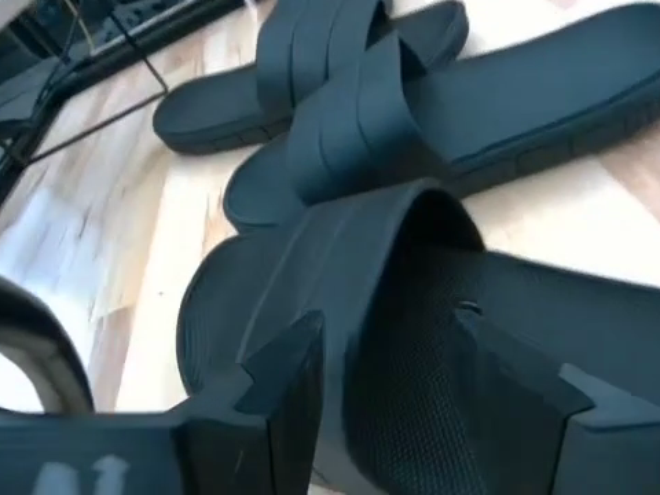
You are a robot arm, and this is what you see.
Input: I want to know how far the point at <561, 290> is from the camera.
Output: That's 148 mm.
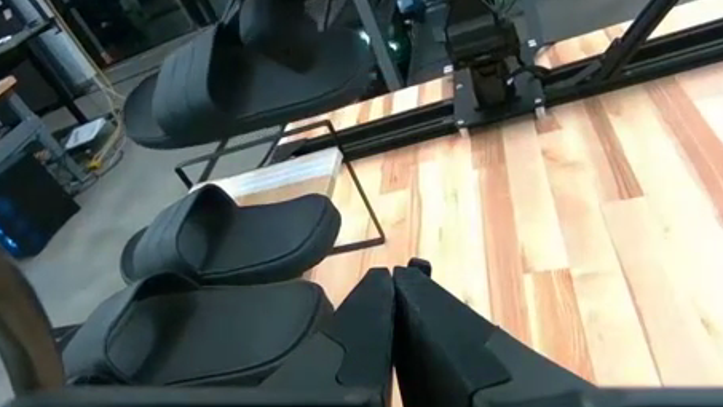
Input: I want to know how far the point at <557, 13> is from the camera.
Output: That's 2849 mm.
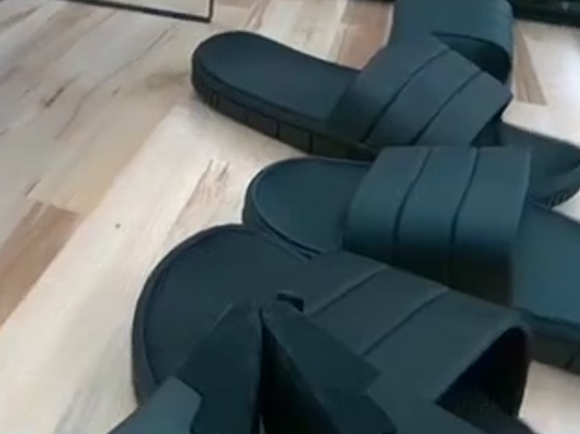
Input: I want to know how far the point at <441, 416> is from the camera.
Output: That's 65 mm.
